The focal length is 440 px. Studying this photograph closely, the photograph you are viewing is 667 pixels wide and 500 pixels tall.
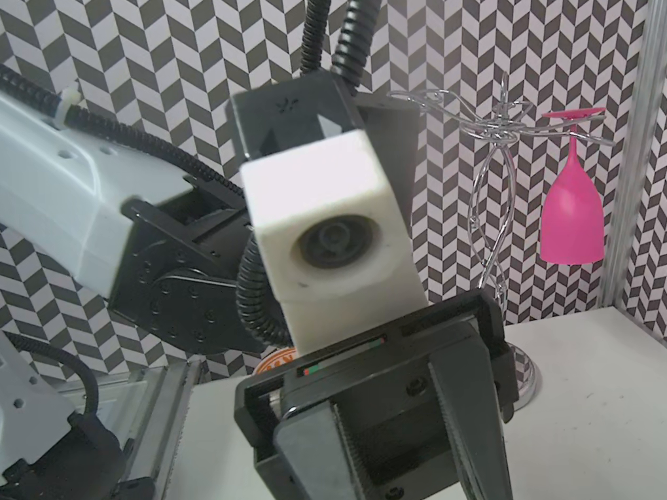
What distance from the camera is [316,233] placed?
10.8 centimetres

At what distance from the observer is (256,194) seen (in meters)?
0.103

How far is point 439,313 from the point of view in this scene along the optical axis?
161 mm

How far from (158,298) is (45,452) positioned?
209mm

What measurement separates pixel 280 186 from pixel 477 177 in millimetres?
600

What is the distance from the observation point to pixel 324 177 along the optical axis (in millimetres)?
103

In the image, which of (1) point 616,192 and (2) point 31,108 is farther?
(1) point 616,192

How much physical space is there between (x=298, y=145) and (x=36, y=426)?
34.2 centimetres

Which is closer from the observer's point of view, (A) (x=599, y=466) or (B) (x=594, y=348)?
(A) (x=599, y=466)

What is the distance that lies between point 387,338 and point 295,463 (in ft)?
0.161

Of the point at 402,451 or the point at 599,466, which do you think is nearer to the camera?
the point at 402,451

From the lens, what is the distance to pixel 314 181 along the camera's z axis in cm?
10.3

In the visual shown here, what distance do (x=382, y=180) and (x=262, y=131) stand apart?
3.1 cm

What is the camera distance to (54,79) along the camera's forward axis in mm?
600

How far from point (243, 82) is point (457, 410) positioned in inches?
21.60

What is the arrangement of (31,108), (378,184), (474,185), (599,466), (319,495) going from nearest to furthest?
1. (378,184)
2. (319,495)
3. (31,108)
4. (599,466)
5. (474,185)

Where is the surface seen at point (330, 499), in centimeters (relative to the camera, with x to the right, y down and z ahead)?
(0.0, 6.7, 12.4)

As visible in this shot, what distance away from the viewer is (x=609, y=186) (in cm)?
68.5

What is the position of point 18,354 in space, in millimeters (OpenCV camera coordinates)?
(-212, 70, 357)

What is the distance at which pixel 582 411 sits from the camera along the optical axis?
0.527m

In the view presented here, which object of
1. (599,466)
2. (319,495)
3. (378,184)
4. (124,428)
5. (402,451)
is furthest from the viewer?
(124,428)

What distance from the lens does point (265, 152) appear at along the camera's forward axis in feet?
0.353

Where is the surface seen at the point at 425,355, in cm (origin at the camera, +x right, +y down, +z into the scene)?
(3.2, 3.4, 14.5)
